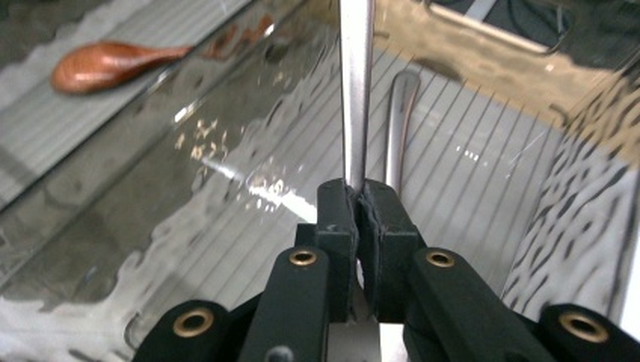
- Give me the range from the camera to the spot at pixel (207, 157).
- Around 15.8 centimeters
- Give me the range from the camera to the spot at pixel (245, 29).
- Around 15.0 centimeters
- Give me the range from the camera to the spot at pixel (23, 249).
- Around 11.0 centimeters
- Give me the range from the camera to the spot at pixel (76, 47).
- Around 24.4 centimeters
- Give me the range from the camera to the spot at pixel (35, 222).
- Around 11.1 centimeters
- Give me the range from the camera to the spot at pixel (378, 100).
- Around 22.0 centimeters
